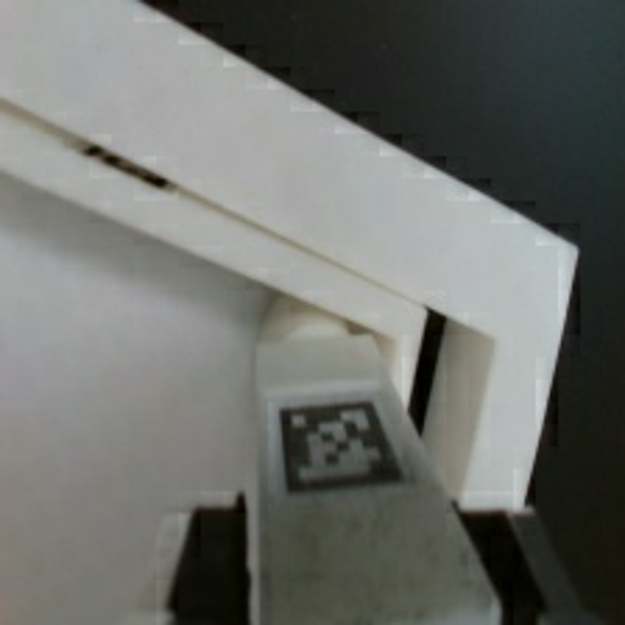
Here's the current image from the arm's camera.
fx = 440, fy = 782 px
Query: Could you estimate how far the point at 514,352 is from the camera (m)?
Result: 0.122 meters
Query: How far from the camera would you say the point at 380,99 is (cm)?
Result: 13.7 centimeters
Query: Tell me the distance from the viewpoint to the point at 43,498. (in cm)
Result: 13.6 centimeters
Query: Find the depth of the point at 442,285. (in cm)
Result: 11.5 centimeters
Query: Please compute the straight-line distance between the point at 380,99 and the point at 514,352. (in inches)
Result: 2.3 inches
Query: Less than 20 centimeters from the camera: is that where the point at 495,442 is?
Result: yep
